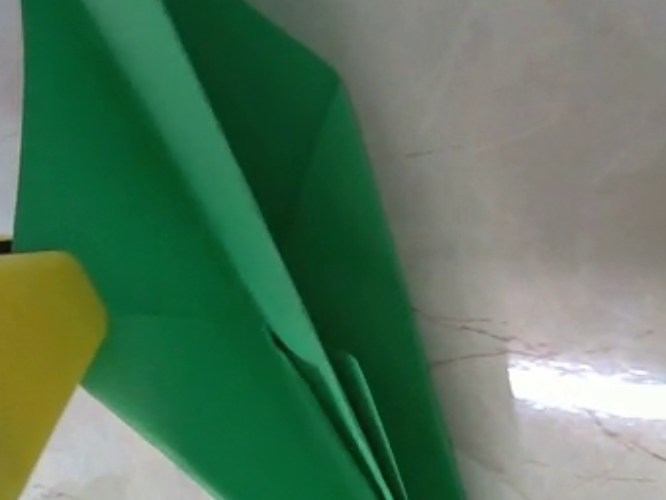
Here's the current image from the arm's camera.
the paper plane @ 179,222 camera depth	14 centimetres
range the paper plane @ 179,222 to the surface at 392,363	5 centimetres
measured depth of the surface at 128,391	14 centimetres
